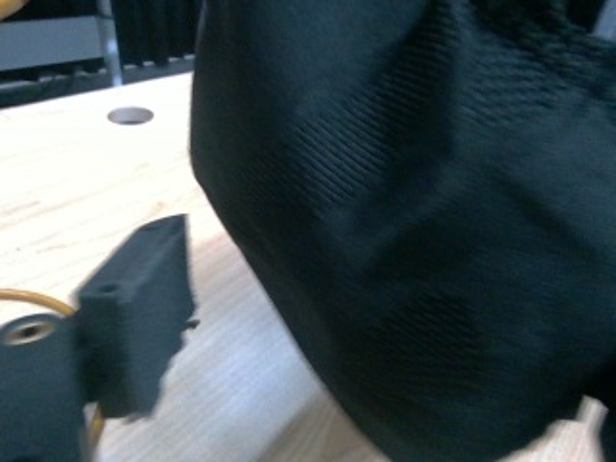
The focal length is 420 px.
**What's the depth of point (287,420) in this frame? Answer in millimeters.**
212 millimeters

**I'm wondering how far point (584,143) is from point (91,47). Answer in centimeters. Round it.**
192 centimeters

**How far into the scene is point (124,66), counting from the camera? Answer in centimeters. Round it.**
215 centimeters

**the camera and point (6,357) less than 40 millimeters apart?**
no

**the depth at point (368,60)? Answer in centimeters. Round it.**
8 centimeters

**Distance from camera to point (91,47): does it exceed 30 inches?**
yes

